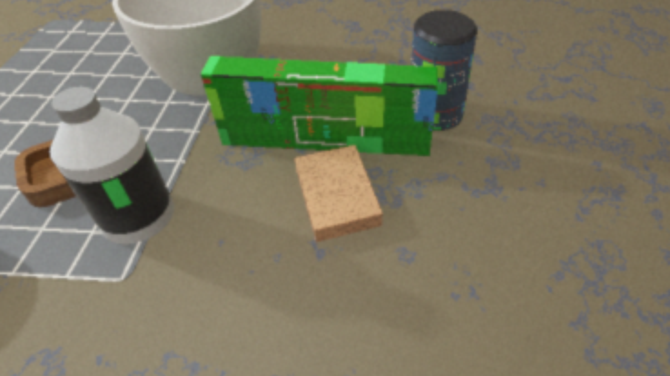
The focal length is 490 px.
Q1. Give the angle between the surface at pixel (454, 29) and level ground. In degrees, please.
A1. about 2°

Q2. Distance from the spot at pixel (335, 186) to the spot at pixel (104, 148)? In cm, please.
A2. about 20 cm

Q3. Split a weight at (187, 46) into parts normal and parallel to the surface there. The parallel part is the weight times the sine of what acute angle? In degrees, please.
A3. about 85°

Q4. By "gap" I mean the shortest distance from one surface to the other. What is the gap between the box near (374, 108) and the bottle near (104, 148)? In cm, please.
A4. about 8 cm

